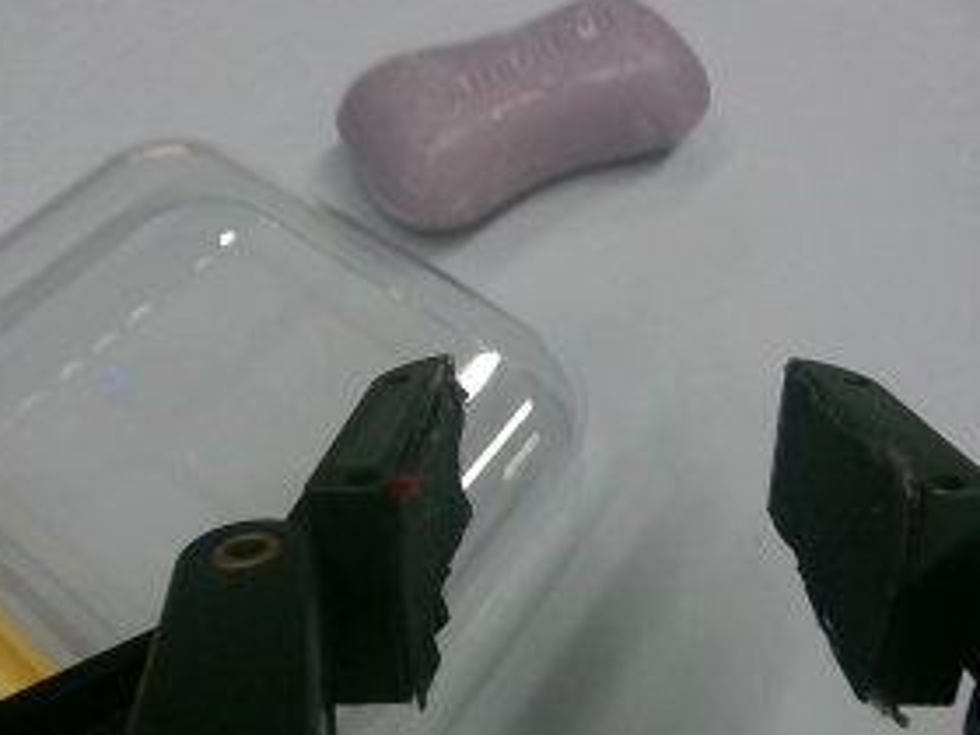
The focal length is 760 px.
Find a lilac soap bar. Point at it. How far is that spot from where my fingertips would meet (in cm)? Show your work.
Where the fingertips would meet: pixel (614, 446), depth: about 11.4 cm
Lilac soap bar: pixel (526, 110), depth: about 18.0 cm
Forward = object depth - fingertip depth = 18.0 - 11.4 = 6.6 cm
Right of the fingertips: about -1.5 cm
Down from the fingertips: about -7.5 cm
Straight-line distance = sqrt(forward^2 + right^2 + down^2) = sqrt(6.6^2 + (-1.5)^2 + (-7.5)^2) = 10.1 cm
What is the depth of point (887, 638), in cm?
7.5
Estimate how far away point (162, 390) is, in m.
0.173
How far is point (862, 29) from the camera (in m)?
0.243
